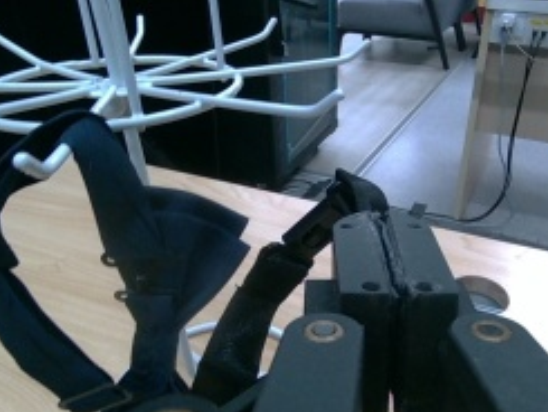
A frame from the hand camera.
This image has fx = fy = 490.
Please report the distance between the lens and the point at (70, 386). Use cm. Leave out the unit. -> 16.0
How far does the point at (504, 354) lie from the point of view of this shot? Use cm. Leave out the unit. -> 6.1
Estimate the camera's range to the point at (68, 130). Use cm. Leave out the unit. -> 14.2
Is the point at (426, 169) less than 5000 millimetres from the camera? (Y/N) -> Y
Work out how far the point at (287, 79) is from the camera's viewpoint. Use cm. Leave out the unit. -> 167.8
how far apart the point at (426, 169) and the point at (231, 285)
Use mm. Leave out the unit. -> 1675
